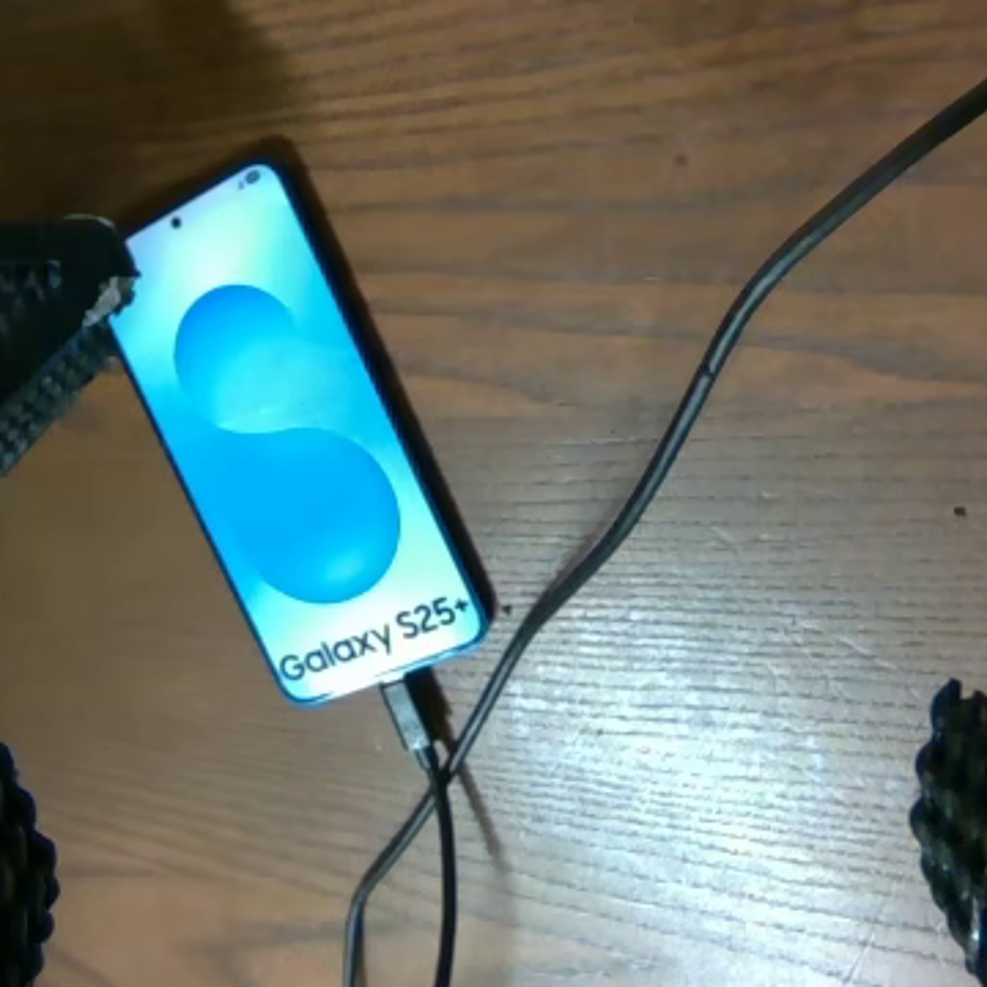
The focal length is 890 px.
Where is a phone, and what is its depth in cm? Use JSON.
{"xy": [248, 338], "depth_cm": 26.8}
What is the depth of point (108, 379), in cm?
30.6
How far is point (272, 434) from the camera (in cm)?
27.3
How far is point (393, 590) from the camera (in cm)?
27.3
